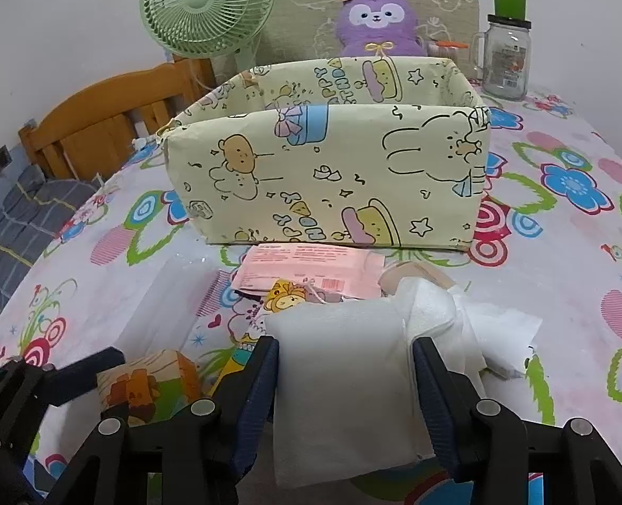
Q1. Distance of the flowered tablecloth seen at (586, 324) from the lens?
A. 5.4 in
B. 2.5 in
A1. A. 5.4 in

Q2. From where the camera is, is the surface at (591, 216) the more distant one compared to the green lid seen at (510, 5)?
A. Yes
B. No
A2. B. No

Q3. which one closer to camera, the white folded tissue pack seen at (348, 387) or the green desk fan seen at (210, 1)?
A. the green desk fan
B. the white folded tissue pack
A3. B. the white folded tissue pack

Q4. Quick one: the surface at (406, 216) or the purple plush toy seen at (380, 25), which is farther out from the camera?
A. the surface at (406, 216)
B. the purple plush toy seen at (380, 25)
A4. B. the purple plush toy seen at (380, 25)

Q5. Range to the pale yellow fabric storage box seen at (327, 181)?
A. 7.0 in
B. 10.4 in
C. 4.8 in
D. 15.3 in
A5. A. 7.0 in

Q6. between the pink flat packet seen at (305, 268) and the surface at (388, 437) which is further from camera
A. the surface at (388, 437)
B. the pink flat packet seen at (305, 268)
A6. B. the pink flat packet seen at (305, 268)

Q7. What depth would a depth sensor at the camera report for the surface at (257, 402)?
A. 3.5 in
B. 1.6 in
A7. A. 3.5 in

